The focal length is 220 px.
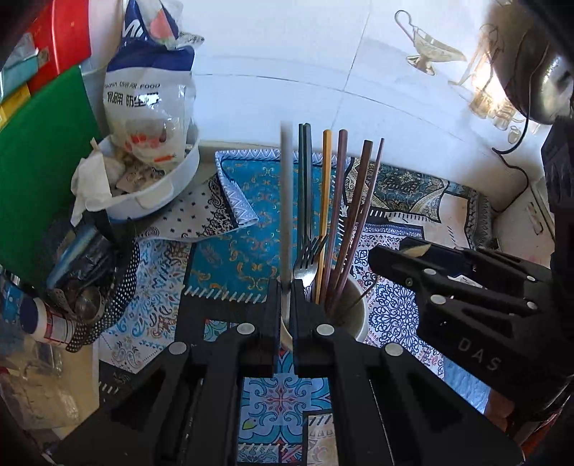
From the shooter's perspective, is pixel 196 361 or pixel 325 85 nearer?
pixel 196 361

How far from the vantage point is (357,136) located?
331mm

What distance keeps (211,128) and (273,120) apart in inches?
4.14

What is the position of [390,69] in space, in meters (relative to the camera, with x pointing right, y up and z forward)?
(0.144, 0.226, 0.222)

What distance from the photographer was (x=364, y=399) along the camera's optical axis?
0.045 meters

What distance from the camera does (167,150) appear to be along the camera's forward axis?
0.718 ft

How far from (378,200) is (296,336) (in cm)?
37.6

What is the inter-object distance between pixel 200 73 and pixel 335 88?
19.9 centimetres

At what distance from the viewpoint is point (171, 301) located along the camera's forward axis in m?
0.246

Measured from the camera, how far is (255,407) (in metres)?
0.195

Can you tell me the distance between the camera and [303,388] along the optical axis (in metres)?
0.215

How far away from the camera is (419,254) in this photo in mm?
136

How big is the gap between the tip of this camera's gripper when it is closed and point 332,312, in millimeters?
101

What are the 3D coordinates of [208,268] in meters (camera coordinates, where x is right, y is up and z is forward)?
(-0.106, -0.050, 0.279)

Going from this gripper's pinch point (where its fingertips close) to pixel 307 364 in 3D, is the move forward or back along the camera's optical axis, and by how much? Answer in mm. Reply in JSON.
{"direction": "back", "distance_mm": 65}

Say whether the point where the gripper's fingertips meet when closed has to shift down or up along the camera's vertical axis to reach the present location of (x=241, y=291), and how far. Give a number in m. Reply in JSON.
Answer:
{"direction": "down", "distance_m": 0.043}

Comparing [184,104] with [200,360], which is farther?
[184,104]

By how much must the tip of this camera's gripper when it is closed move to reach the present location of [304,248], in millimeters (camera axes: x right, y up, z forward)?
(14, 20, 52)

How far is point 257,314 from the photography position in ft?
0.303

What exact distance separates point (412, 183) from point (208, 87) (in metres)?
0.401

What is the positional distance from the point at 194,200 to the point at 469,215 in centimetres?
58.5

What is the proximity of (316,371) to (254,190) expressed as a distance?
1.062 ft

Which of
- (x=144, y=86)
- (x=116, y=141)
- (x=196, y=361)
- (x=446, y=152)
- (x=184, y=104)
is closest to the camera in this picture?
(x=196, y=361)

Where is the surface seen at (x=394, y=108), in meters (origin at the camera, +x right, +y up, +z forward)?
(0.166, 0.190, 0.276)

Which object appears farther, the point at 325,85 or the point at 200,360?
the point at 325,85

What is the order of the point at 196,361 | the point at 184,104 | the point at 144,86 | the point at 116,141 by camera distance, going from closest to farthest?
the point at 196,361 → the point at 144,86 → the point at 184,104 → the point at 116,141

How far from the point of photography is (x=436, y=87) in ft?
0.738
